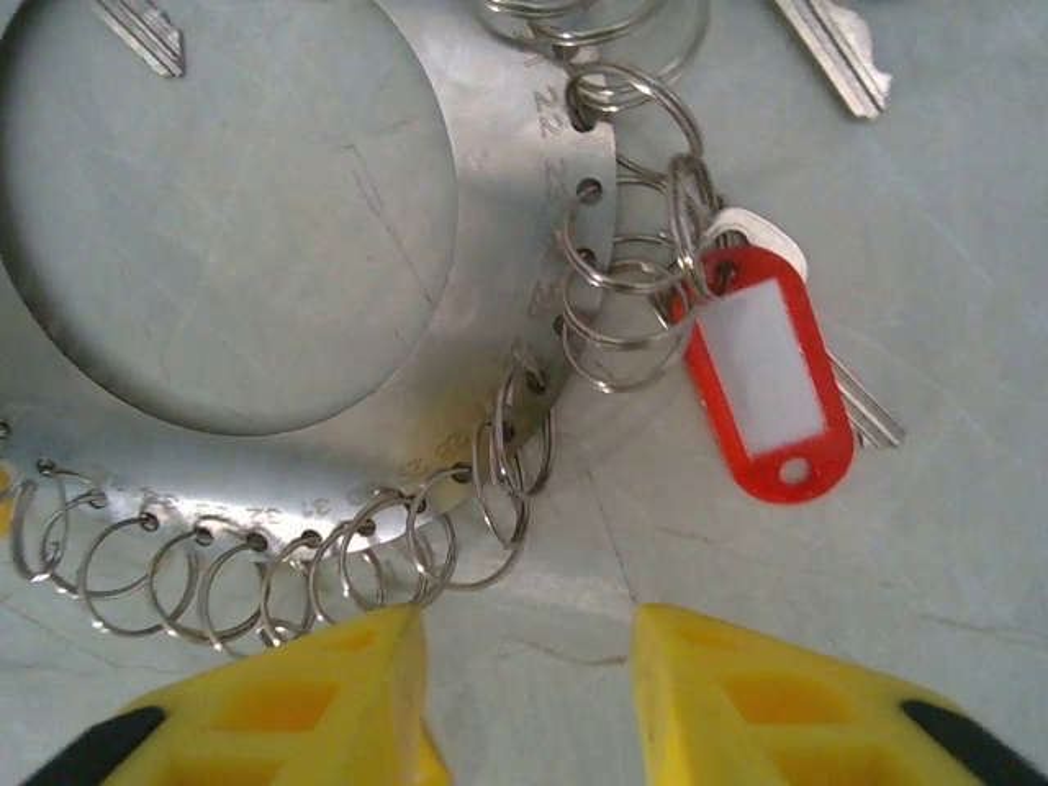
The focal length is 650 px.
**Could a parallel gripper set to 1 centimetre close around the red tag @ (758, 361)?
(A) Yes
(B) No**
B

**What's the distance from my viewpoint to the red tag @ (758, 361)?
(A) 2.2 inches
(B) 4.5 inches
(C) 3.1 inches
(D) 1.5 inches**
B

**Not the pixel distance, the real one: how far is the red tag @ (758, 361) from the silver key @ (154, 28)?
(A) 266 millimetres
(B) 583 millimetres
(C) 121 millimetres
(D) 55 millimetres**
C

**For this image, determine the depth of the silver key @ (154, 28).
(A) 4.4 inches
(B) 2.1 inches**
A

